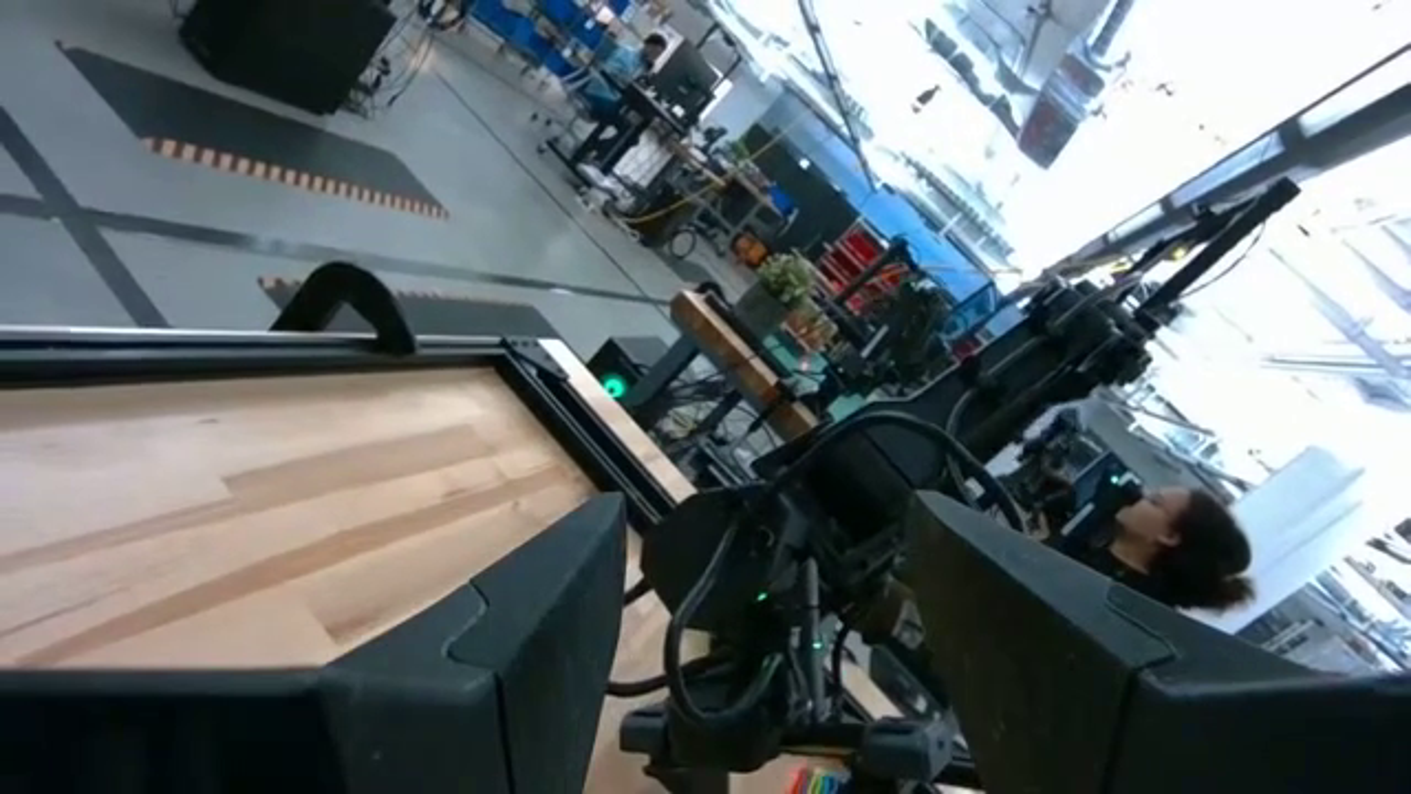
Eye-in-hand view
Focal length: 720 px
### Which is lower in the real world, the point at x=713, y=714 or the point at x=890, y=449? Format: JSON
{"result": "point at x=713, y=714"}

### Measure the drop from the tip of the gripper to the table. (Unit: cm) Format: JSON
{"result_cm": 27.9}

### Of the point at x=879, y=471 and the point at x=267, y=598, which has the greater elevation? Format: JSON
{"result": "point at x=879, y=471"}

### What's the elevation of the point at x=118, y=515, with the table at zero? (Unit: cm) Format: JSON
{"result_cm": 0.0}

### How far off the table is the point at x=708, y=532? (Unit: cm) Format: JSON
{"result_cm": 17.7}

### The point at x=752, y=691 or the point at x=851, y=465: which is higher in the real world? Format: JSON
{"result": "point at x=851, y=465"}

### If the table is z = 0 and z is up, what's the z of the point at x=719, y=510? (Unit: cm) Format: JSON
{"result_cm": 18.7}

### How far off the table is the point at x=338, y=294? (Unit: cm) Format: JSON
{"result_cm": 1.8}

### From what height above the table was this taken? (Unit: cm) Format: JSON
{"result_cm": 31.5}

